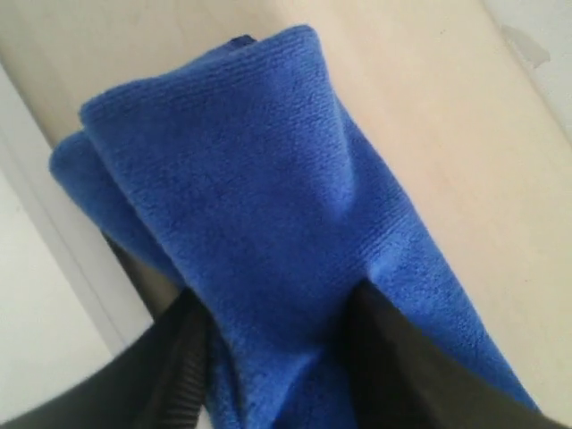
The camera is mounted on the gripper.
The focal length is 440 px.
How far back from the lens is the cloth at [269, 179]? Give it in centimeters. Number only. 9.8
How far back from the lens is the spot at [192, 82]? Give it in centimeters. Number only. 9.5
How far back from the lens is the spot at [38, 374]? Give it in centimeters. Number only. 12.1
How far back from the lens is the spot at [568, 233]? Give it in centimeters. Number only. 16.4
How far back from the lens is the spot at [313, 89]? Give it in centimeters. Number only. 10.2
How far back from the lens is the spot at [329, 115]? Give it in centimeters. Number only. 10.3
How much distance separates the camera from the spot at [545, 36]? Give it in centimeters. Number only. 17.3
Report the depth value at the spot at [218, 23]. Give it in centimeters. Number only. 14.8
